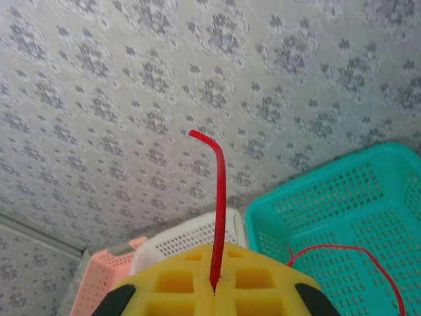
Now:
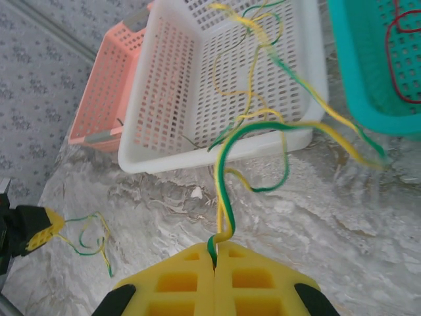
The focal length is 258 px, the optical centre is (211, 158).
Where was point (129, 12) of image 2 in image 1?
[112, 230]
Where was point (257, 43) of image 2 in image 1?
hidden
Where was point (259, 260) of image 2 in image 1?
on the gripper
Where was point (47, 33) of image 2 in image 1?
[36, 242]
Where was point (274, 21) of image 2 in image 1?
hidden
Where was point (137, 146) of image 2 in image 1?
out of view
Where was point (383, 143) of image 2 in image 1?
out of view
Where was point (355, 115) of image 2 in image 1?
out of view
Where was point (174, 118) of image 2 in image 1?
out of view
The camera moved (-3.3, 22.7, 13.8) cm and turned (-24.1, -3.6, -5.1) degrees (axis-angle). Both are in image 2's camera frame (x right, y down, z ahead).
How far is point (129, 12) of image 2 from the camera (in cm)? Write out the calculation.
In image 1: (112, 230)
Lens distortion: small
Without the rotation = (112, 230) rotated by (24.1, 3.6, 5.1) degrees = (131, 111)
Parallax in y = 111 − 12 = 99 px
Pixels from centre = 111 − 158 = -47 px
Depth = (focal length × move down − pixels from centre × move ahead) / parallax = (258 × 22.7 − (-47) × 13.8) / 99 = (5856.6 − (-648.6)) / 99 = 6505.2 / 99 = 65.7 cm
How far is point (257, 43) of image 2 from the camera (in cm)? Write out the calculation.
In image 1: hidden, so can't triangulate
Depth by eye ≈ 41.2 cm
